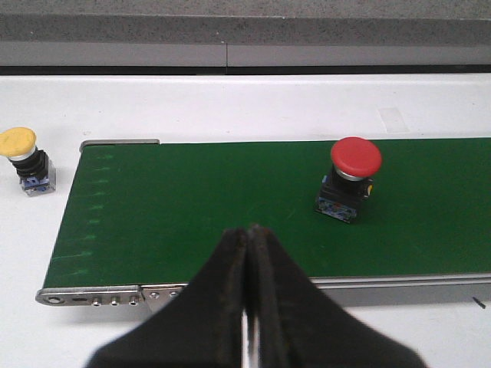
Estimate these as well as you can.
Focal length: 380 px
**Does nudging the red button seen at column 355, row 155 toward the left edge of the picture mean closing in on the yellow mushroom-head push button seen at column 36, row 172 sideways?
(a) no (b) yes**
b

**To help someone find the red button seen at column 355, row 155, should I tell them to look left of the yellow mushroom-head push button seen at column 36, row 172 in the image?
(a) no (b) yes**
a

